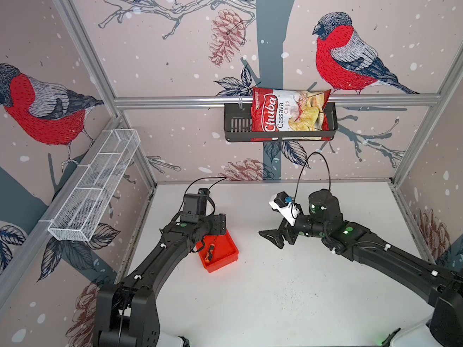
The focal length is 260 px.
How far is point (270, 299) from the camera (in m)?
0.88
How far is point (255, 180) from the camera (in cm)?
127.5
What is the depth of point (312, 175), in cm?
126.3
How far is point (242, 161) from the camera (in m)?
1.20
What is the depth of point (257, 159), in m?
1.19
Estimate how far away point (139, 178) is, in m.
1.18
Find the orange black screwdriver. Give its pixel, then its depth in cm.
(208, 258), 95.4 cm
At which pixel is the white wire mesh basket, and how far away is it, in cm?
(100, 179), 81.5 cm
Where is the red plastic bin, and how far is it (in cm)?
(223, 255), 94.5 cm
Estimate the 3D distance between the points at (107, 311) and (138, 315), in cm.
5.6
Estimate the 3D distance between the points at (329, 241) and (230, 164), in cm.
73.2
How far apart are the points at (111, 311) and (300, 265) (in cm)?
65.1
